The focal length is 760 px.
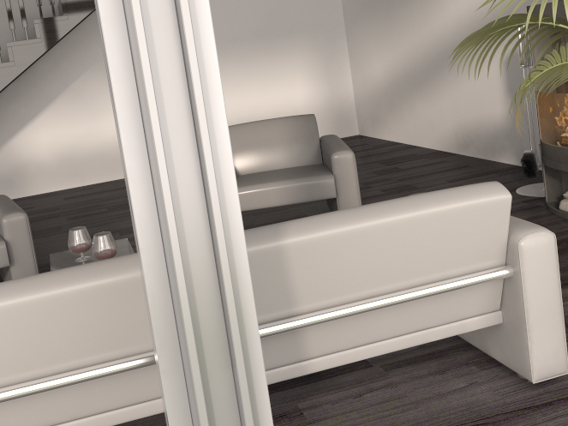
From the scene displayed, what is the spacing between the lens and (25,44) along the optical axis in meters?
6.78

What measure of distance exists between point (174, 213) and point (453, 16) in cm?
546

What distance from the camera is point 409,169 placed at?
6.57 meters

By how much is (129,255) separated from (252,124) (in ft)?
10.5

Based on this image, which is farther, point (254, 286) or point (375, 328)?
point (375, 328)

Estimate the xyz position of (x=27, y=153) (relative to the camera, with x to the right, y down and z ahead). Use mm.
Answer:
(-2719, -622, 7914)

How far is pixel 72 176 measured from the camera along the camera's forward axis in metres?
8.10

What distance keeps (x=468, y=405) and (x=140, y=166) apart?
148cm

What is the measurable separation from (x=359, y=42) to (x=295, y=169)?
3.92m

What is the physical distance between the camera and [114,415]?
7.61 feet

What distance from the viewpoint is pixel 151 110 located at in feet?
5.03

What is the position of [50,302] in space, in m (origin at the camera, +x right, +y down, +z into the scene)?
(-0.64, 0.24, 2.07)

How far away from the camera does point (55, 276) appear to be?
2.10 metres

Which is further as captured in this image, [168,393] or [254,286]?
[254,286]

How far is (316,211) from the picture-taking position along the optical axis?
5.53 m

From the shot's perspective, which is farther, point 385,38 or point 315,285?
point 385,38

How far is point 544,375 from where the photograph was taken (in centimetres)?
261

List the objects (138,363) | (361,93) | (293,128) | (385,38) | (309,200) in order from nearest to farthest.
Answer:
1. (138,363)
2. (309,200)
3. (293,128)
4. (385,38)
5. (361,93)

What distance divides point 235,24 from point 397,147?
2.30 meters

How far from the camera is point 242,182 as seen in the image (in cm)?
475

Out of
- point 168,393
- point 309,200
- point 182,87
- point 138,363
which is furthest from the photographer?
point 309,200

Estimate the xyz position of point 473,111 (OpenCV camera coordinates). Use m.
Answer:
(1.62, -0.87, 6.55)

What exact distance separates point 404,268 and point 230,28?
20.9 feet
